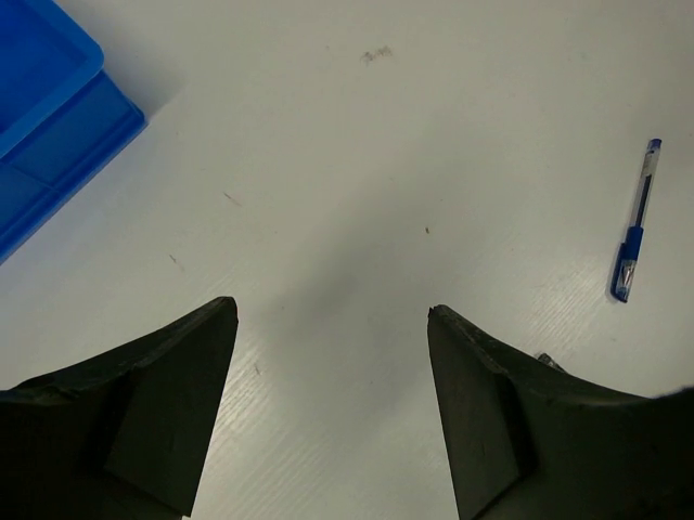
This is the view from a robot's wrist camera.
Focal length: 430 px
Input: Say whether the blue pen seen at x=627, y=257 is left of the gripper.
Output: No
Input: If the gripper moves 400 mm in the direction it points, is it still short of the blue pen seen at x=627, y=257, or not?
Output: No
